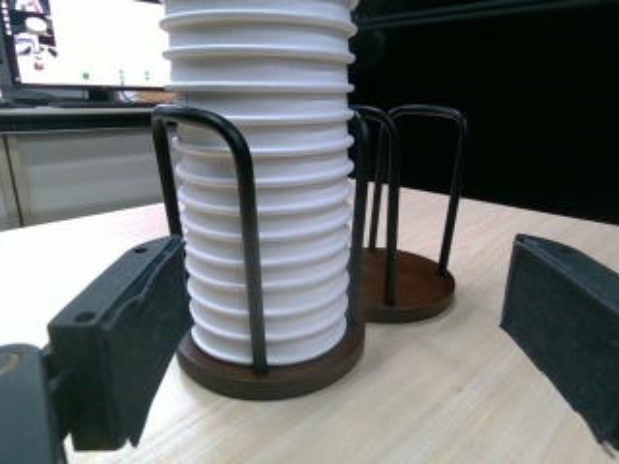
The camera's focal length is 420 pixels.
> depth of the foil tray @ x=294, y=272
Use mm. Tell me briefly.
The camera can't see the foil tray from here.
> Tell me the distance between the camera and the spot at pixel x=558, y=51. Use mm. Tell me briefly.
913 mm.
> What's the distance to the spot at pixel x=314, y=145 from the camera position (mm)? Tell me briefly.
It's 176 mm away.
